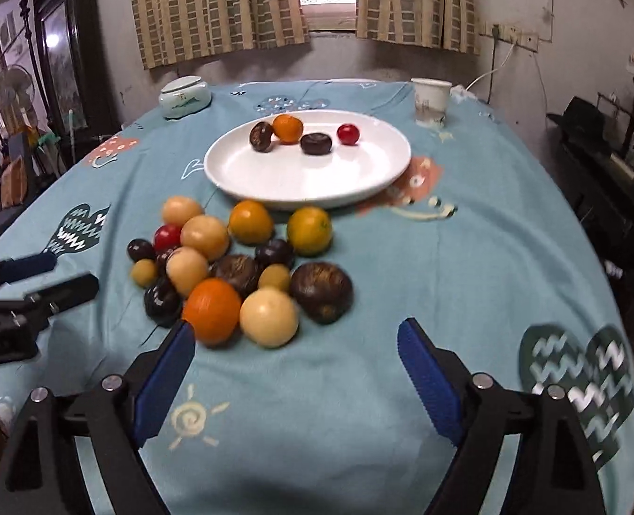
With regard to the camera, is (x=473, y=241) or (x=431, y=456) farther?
(x=473, y=241)

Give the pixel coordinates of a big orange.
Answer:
[212,311]

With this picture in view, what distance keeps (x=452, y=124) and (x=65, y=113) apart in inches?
81.13

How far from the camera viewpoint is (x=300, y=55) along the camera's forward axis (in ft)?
3.33

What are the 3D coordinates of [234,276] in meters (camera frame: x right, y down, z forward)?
(-0.063, 0.015, 0.213)

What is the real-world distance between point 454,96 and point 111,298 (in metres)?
0.75

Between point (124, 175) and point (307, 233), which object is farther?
point (124, 175)

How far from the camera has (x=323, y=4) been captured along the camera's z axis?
0.85 metres

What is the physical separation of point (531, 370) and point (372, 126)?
14.34 inches

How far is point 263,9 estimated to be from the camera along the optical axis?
80.3 cm

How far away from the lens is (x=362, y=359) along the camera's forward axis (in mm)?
180

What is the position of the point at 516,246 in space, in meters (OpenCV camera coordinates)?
(0.189, -0.008, 0.226)

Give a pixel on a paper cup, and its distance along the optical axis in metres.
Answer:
[430,101], 0.402 metres

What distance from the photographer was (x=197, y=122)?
0.52 m

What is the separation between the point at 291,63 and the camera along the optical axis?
105.0cm

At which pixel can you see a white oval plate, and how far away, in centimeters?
[302,178], 33.1 centimeters

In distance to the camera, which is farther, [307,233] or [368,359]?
[307,233]

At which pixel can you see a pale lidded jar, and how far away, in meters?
[186, 97], 0.553 meters

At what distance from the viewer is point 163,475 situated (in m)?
0.12

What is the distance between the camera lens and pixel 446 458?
0.412ft

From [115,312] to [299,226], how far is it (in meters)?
0.18
